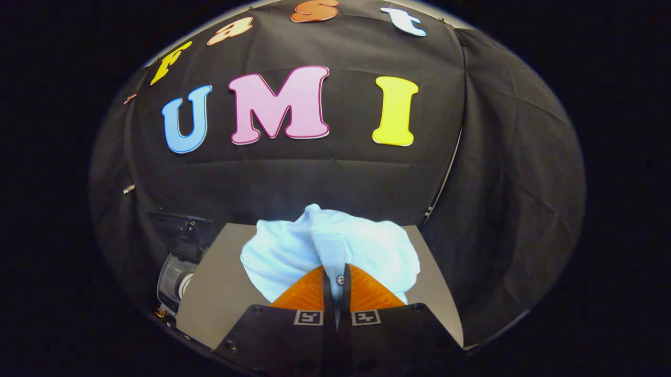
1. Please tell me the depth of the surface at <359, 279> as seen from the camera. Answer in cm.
~11.4 cm
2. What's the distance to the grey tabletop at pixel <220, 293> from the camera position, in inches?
~6.4 in
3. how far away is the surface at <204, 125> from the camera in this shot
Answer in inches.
~17.6 in
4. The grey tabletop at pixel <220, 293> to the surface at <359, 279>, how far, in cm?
~21.8 cm
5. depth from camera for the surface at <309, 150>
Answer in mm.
~554 mm
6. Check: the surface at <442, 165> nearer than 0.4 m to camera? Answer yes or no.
no
